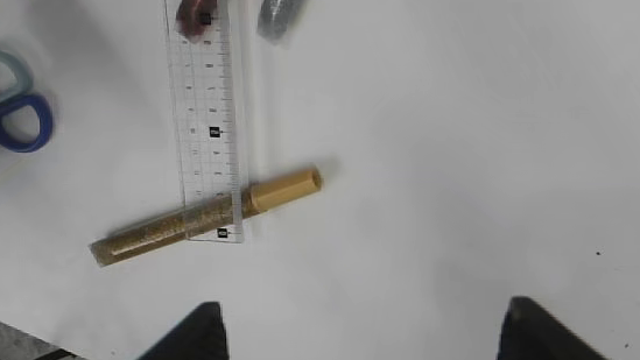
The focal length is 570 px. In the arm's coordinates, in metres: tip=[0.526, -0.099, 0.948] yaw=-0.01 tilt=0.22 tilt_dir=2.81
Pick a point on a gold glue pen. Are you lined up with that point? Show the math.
Gold glue pen: pixel (205, 217)
Where the gripper would land: (422, 135)
Gap right in the picture ≈ -0.103 m
Gap up in the picture ≈ -0.042 m
Picture right, in the arm's axes = (cos(yaw), sin(yaw)) = (cos(-0.01), sin(-0.01)) = (1.000, -0.010)
Picture up, in the arm's axes = (-sin(yaw), cos(yaw)) = (0.010, 1.000)
Move = gap right × picture right + gap up × picture up = -0.103 × (1.000, -0.010) + (-0.042) × (0.010, 1.000) = (-0.103, -0.041) m
Target = tip + move = (0.526, -0.099) + (-0.103, -0.041) = (0.423, -0.140) m
Length of the move = √((-0.103)² + (-0.041)²) = 0.111 m
Lined up (within 0.02 m)? 0.111 ≥ 0.02, so no
